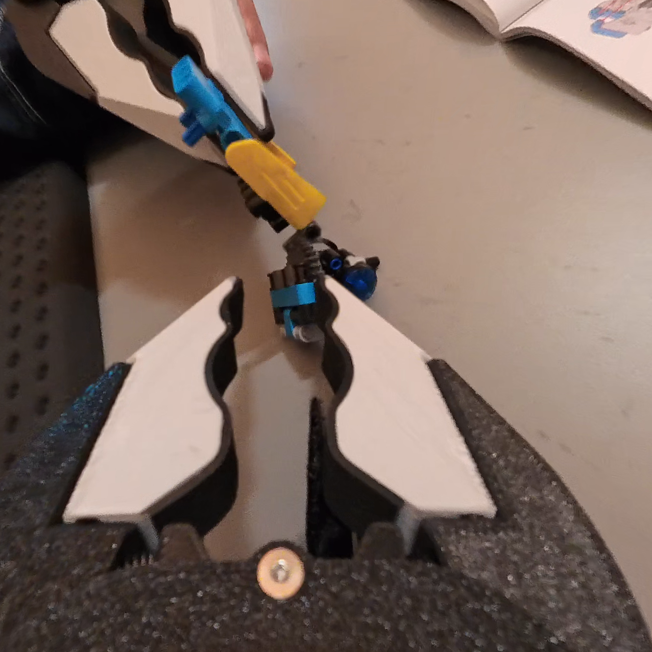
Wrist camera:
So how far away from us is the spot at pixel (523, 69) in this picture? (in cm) 19.8 cm
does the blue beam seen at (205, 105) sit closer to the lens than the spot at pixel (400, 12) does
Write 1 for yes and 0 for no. 1
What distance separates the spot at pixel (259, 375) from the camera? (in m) 0.186 m
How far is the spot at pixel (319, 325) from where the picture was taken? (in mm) 133 mm
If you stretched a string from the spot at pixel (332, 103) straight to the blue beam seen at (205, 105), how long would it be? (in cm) 14.9 cm
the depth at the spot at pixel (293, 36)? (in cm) 27.6 cm
